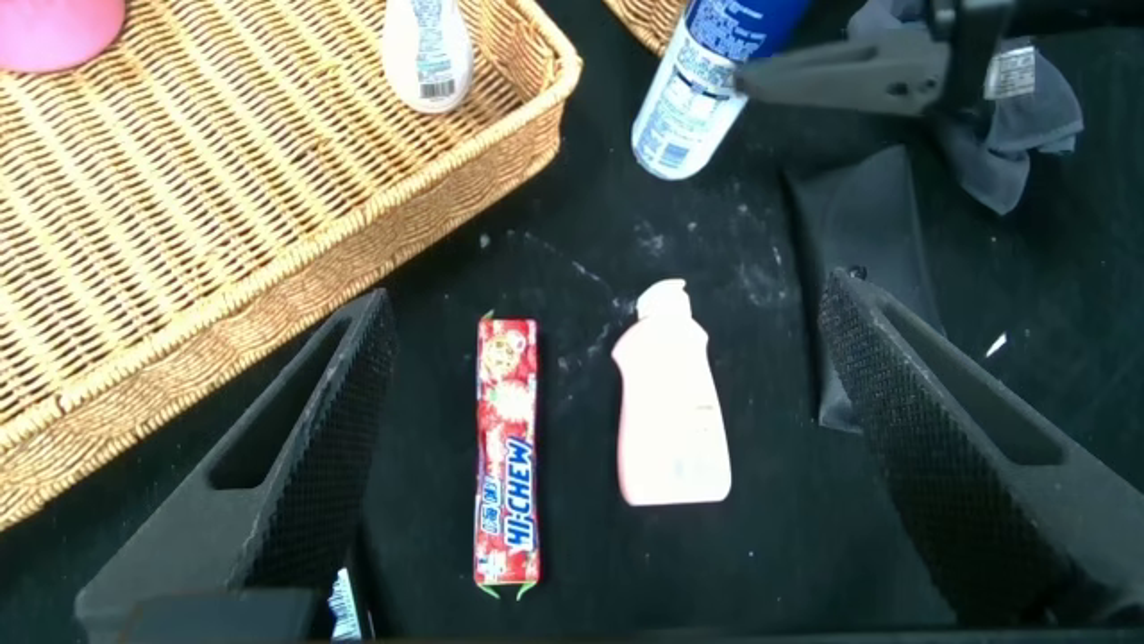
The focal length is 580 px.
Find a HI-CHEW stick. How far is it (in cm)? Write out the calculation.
Location: (506, 455)
Opposite edges: (508, 319), (508, 584)
Size in the image = 584 − 319 = 265 px
Actual size ≈ 12.6 cm
Distance from the camera = focal length × actual size / size in the image = 580 × 12.6 / 265 = 27.6 cm
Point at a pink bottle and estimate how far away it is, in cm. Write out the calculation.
Location: (674, 403)
Opposite edges: (664, 279), (675, 503)
Size in the image = √((675 − 664)² + (503 − 279)²) = 224 px
Actual size ≈ 11.5 cm
Distance from the camera = focal length × actual size / size in the image = 580 × 11.5 / 224 = 29.8 cm
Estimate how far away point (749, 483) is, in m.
0.306
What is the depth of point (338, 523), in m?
0.092
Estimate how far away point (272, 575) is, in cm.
7.0
